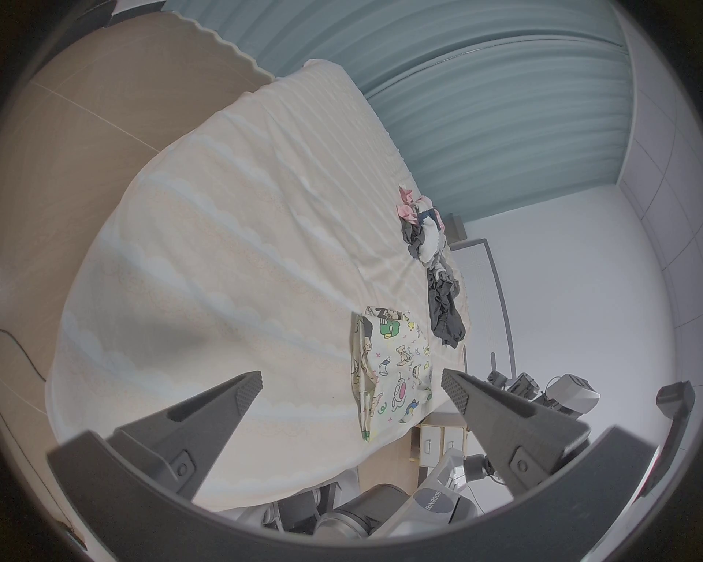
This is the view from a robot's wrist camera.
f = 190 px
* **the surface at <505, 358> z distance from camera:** 127.7 centimetres
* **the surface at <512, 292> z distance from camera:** 145.1 centimetres
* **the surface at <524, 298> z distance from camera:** 136.6 centimetres
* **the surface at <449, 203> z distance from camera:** 182.3 centimetres
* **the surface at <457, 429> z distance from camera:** 112.4 centimetres
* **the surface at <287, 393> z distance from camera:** 17.2 centimetres
